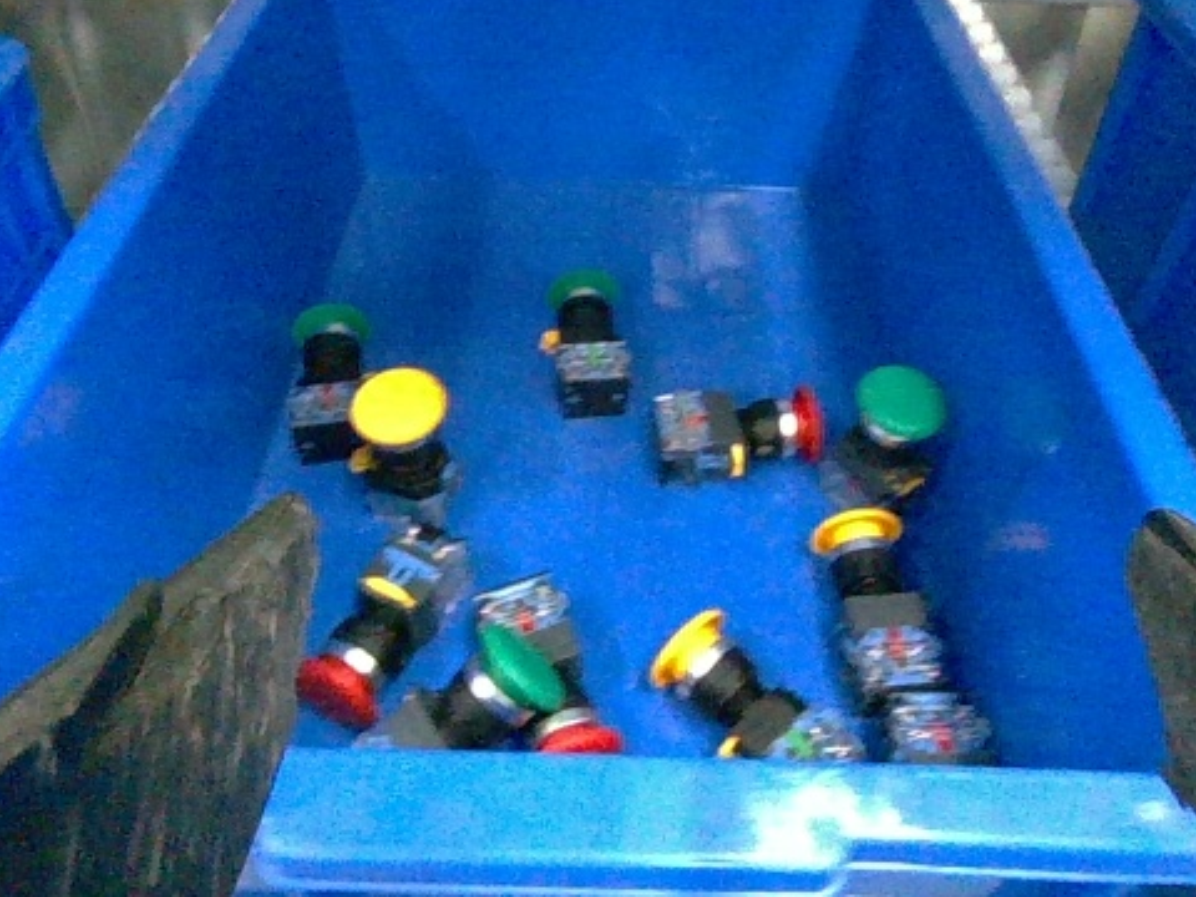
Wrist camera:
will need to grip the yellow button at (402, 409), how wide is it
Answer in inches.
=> Best guess: 1.6 in.
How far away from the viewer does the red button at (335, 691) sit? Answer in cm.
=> Close to 34.9 cm.
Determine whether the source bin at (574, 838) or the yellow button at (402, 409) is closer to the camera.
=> The source bin, it seems.
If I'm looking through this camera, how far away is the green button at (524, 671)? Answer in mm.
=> Around 341 mm.
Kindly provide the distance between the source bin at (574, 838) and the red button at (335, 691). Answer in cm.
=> 18.0 cm
